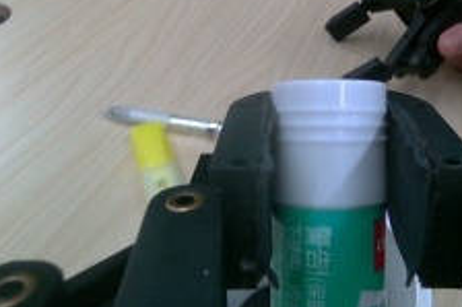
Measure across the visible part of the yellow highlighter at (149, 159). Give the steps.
Actual span ≈ 2.4 cm
Edge pixels: (137, 163), (173, 152)
Span in the image = sqrt((173 - 137)^2 + (163 - 152)^2) = 38 px
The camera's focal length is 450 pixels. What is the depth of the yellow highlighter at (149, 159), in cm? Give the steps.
Distance from the camera = focal length * actual span / span in the image = 450 * 2.4 / 38 = 28.4 cm
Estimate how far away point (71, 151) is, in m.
0.320
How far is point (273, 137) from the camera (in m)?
0.095
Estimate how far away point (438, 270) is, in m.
0.079
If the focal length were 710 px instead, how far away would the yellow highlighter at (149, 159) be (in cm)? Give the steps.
Distance from the camera = focal length * actual span / span in the image = 710 * 2.4 / 38 = 44.8 cm
